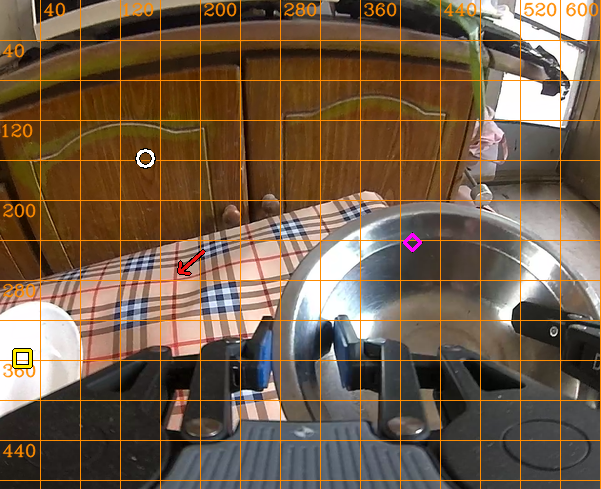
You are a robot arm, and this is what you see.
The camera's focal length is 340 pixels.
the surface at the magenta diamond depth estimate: 19.0 cm
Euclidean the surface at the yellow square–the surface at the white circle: 30.5 cm
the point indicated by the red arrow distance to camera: 40.3 cm
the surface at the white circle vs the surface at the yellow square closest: the surface at the yellow square
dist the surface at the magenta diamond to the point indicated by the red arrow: 30.4 cm
